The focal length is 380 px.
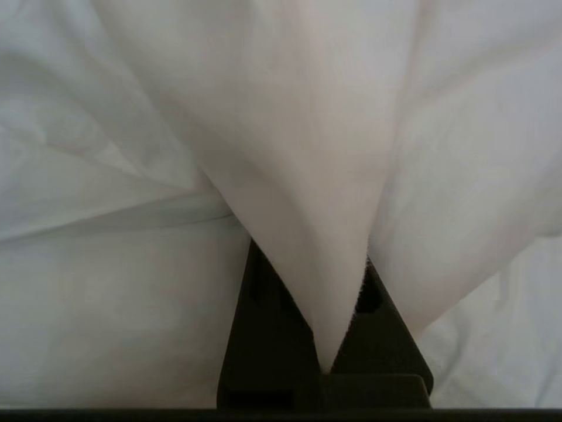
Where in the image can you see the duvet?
(307, 146)

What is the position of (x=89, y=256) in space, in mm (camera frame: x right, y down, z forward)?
(-66, 16, 128)

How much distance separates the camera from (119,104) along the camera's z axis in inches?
5.10

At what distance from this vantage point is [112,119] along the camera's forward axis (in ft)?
0.43

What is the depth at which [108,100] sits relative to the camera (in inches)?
5.08

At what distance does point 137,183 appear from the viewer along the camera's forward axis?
13.2 cm

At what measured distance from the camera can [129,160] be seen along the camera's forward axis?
134mm

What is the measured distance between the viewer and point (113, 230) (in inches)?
5.18

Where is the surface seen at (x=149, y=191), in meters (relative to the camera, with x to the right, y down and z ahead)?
(-0.046, -0.007, 0.131)

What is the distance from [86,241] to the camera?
0.426 feet

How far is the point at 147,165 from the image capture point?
13.4cm
